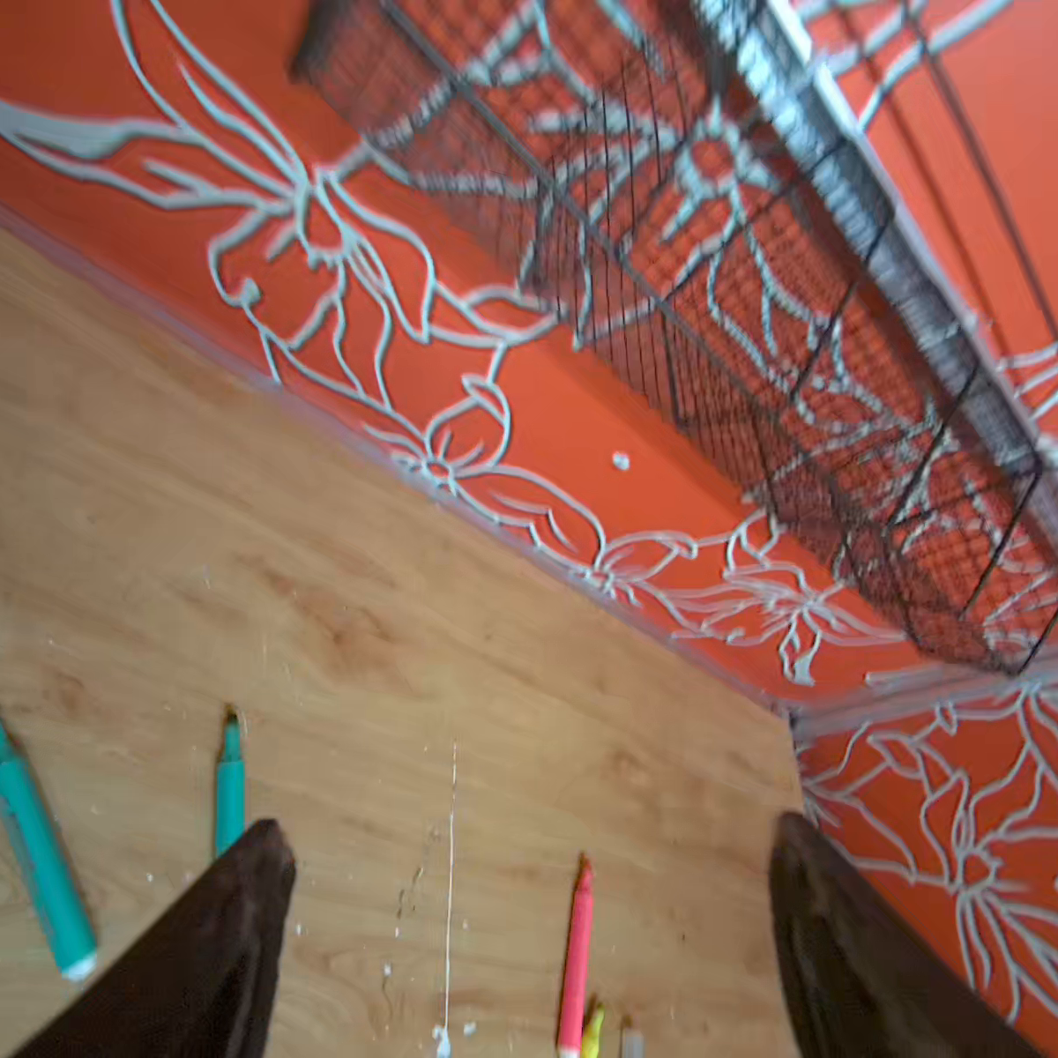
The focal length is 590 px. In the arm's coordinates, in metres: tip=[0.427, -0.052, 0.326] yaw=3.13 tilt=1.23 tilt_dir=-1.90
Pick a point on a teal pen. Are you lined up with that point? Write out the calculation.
Teal pen: at (56, 897)
Going straight down, the gripper lands at: (77, 949)
Error right in the picture: about -0.018 m
Error up in the picture: about 0.017 m
Picture right, in the arm's axes = (cos(yaw), sin(yaw)) = (cos(3.13), sin(3.13)) = (-1.000, 0.012)
Picture up, in the arm's axes = (-sin(yaw), cos(yaw)) = (-0.012, -1.000)
Move = error right * picture right + error up * picture up = -0.018 * (-1.000, 0.012) + 0.017 * (-0.012, -1.000) = (0.018, -0.017) m
Target = tip + move = (0.427, -0.052) + (0.018, -0.017) = (0.445, -0.069) m
Length of the move = sqrt(0.018^2 + (-0.017)^2) = 0.025 m
Lined up (within 0.02 m)? 0.025 >= 0.02, so no
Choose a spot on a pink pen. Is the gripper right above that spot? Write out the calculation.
Pink pen: at (573, 1001)
Going straight down, the gripper lands at: (77, 949)
Error right in the picture: about 0.322 m
Error up in the picture: about -0.023 m
Picture right, in the arm's axes = (cos(yaw), sin(yaw)) = (cos(3.13), sin(3.13)) = (-1.000, 0.012)
Picture up, in the arm's axes = (-sin(yaw), cos(yaw)) = (-0.012, -1.000)
Move = error right * picture right + error up * picture up = 0.322 * (-1.000, 0.012) + (-0.023) * (-0.012, -1.000) = (-0.322, 0.027) m
Target = tip + move = (0.427, -0.052) + (-0.322, 0.027) = (0.105, -0.025) m
Length of the move = sqrt((-0.322)^2 + 0.027^2) = 0.323 m
Lined up (within 0.02 m)? 0.323 >= 0.02, so no
